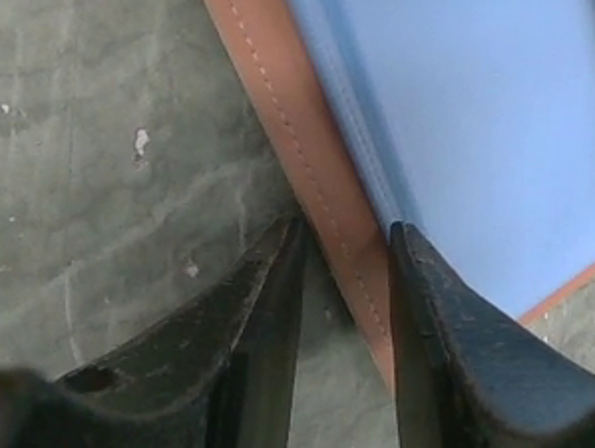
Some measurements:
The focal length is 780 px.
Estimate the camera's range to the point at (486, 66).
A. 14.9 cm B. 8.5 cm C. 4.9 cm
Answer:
A. 14.9 cm
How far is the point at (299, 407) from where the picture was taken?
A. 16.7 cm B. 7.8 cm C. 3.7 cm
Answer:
A. 16.7 cm
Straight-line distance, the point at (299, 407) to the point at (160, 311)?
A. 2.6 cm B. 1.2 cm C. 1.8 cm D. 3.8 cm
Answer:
D. 3.8 cm
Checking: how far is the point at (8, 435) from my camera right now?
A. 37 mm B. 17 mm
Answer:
A. 37 mm
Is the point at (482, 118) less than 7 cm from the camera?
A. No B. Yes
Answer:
A. No
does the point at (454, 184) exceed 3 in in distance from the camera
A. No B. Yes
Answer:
B. Yes
